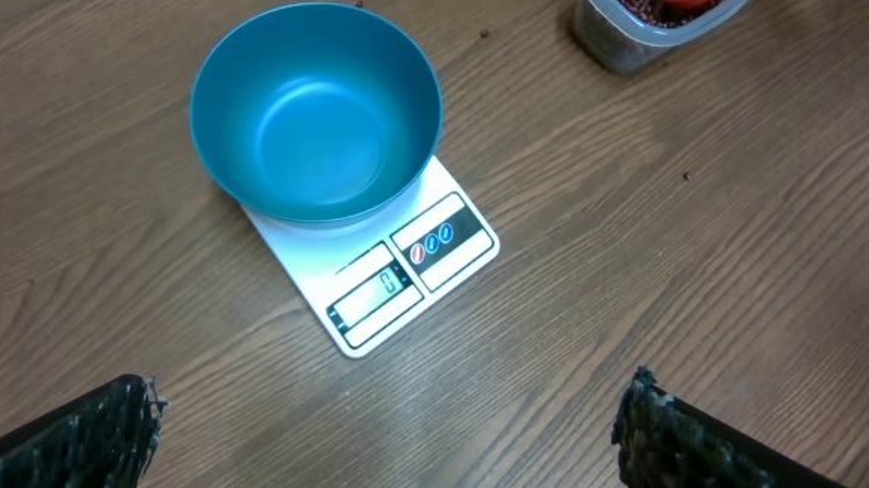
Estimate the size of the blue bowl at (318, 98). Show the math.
Actual size ≈ 16.7 cm
Edges: (191, 113), (442, 113)
Size in pixels = 442 - 191 = 251 px
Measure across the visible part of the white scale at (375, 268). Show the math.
Actual size ≈ 15.1 cm
Edges: (298, 288), (451, 178)
Size in pixels = √((451 - 298)² + (288 - 178)²) = 188 px
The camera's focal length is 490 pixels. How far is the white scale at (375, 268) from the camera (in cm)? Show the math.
Distance from the camera = focal length × actual size / size in pixels = 490 × 15.1 / 188 = 39.4 cm
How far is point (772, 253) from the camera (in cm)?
42.1
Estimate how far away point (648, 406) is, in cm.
8.7
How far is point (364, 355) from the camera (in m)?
0.373
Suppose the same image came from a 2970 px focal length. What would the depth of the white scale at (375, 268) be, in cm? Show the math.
Distance from the camera = focal length × actual size / size in pixels = 2970 × 15.1 / 188 = 238.5 cm
